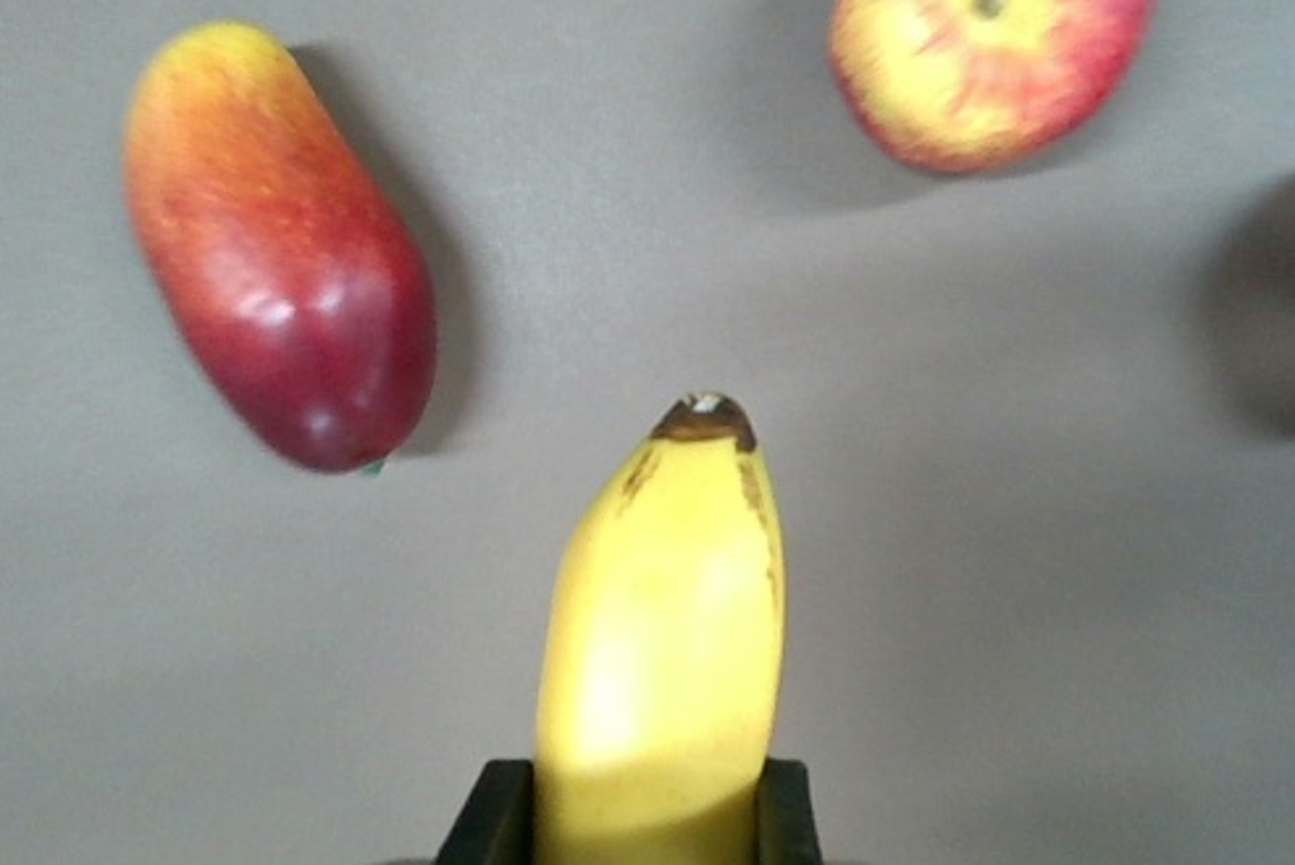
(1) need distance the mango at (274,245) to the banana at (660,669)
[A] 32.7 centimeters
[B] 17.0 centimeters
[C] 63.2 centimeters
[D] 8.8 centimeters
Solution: [B]
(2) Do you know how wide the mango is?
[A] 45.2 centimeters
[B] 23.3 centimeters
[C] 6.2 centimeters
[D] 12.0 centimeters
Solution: [C]
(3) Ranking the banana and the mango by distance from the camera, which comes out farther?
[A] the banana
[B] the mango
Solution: [B]
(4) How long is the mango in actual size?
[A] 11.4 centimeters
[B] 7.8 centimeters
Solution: [A]
